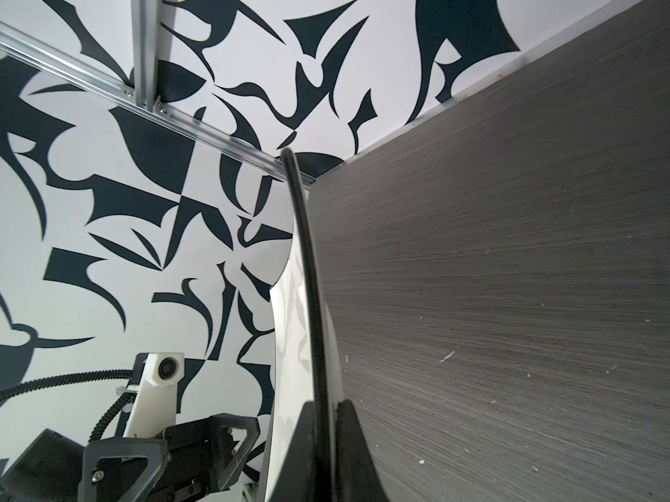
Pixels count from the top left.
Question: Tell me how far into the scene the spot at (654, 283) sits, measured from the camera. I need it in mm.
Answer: Around 218 millimeters.

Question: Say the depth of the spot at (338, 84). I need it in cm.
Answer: I'd estimate 47.6 centimeters.

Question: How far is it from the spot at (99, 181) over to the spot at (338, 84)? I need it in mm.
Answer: Roughly 494 millimeters.

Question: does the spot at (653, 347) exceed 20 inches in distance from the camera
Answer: No.

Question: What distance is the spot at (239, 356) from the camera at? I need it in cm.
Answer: 67.5 centimeters, roughly.

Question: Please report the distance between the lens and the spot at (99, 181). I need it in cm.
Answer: Looks like 54.4 centimeters.

